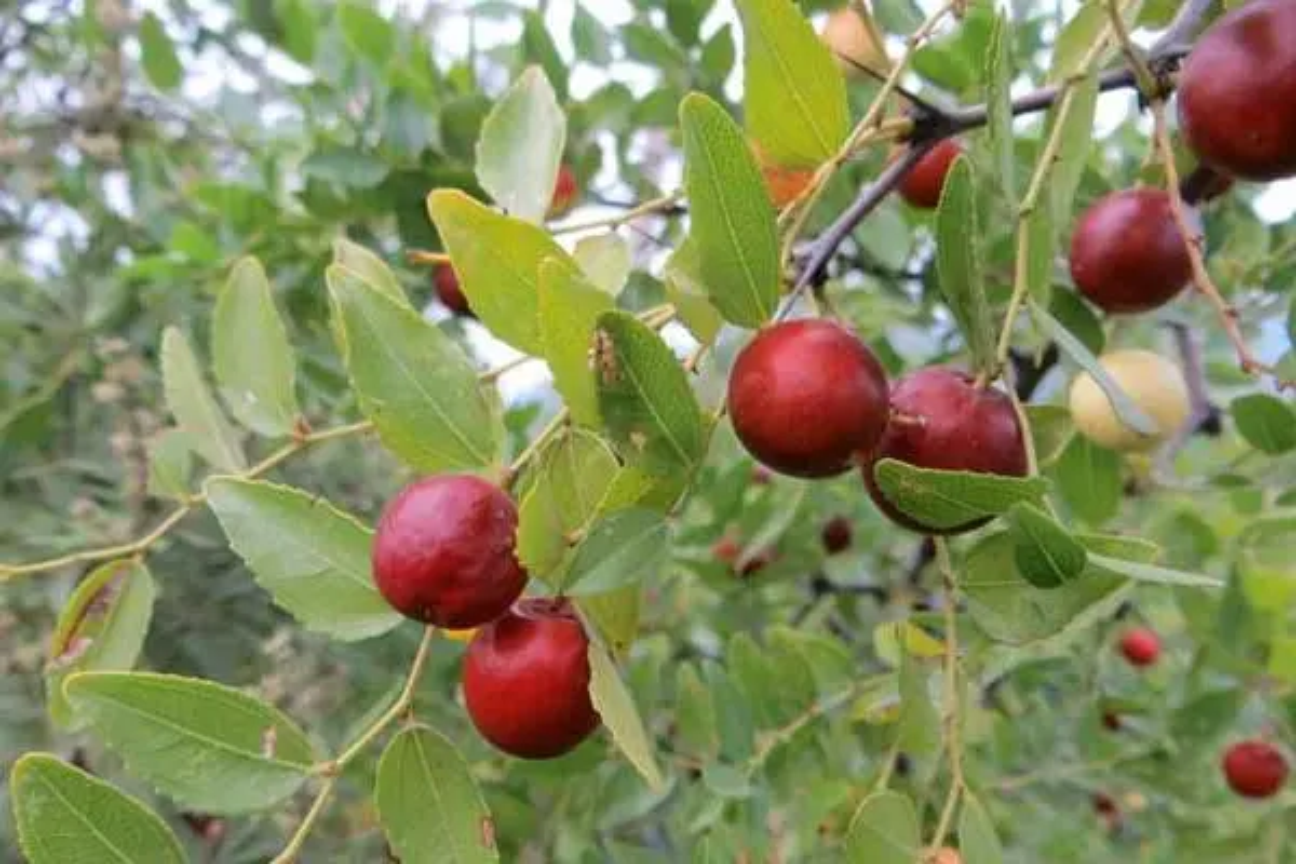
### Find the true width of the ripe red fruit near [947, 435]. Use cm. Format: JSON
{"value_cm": 1.9}

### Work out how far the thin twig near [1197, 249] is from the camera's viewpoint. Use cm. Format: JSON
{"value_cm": 29.8}

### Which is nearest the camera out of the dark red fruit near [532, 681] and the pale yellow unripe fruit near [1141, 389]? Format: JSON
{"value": "dark red fruit"}

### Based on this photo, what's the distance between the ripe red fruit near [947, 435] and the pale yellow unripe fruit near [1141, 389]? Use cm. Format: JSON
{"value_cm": 16.2}

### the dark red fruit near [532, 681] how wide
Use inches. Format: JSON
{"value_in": 0.7}

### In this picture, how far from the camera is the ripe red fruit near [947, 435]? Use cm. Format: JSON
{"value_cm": 28.4}

